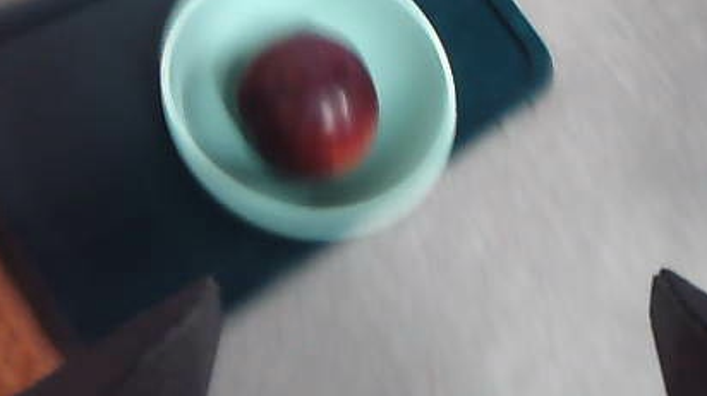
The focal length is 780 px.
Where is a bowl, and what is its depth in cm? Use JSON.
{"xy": [400, 24], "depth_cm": 35.9}
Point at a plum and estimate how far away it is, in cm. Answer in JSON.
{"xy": [308, 107], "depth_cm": 32.3}
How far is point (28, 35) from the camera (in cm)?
34.3
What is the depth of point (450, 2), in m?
0.431
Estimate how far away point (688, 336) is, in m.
0.105
